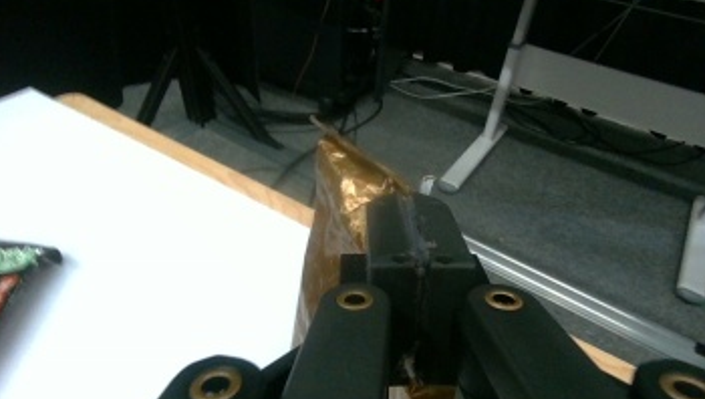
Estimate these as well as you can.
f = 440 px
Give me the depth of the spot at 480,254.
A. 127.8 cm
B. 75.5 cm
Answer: A.
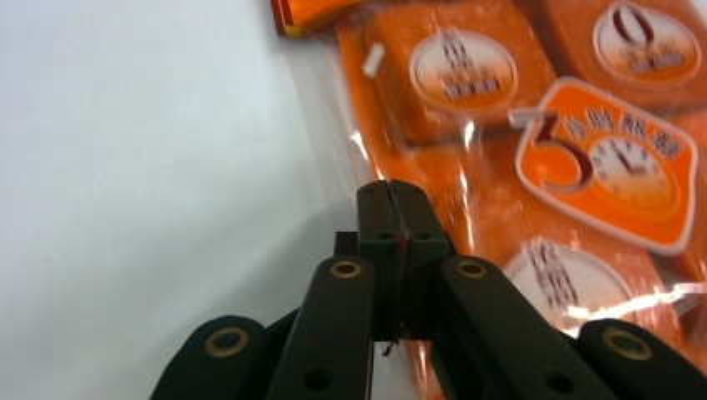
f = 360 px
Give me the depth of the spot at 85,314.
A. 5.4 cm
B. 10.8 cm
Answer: B.
